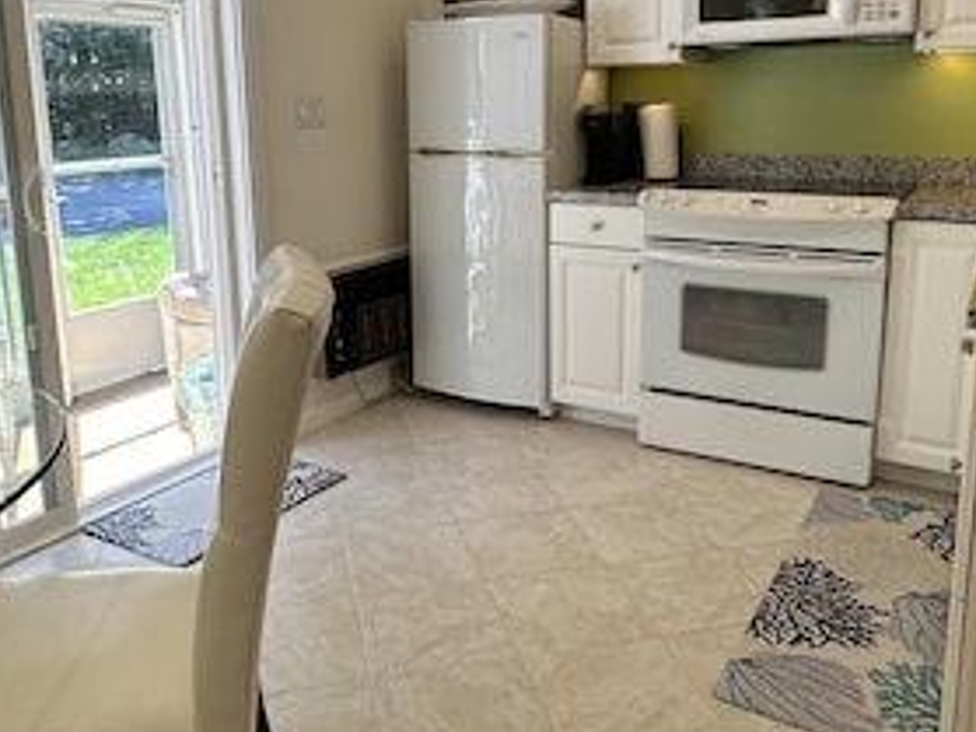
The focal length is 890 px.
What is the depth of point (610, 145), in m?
3.504
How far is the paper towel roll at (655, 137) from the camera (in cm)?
353.7
